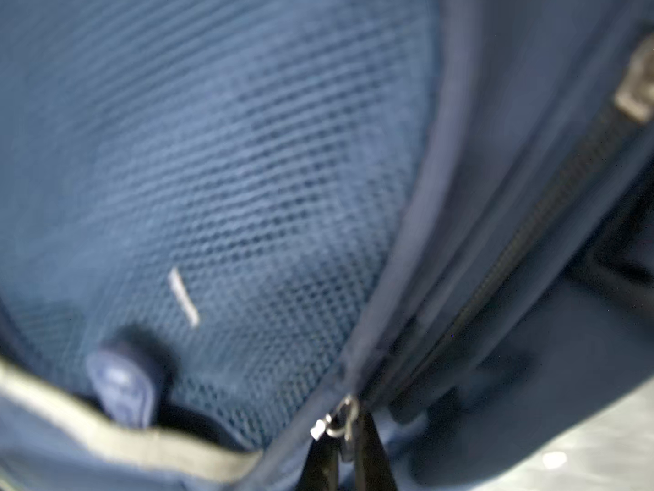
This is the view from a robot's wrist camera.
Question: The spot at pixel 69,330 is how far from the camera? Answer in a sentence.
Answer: The range from the camera to the spot at pixel 69,330 is 82 millimetres.

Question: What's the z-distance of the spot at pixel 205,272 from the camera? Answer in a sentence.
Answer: The camera's distance to the spot at pixel 205,272 comes out to 67 millimetres.

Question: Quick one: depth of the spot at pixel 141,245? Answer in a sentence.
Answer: Judging by eye, the spot at pixel 141,245 is 70 millimetres from the camera.

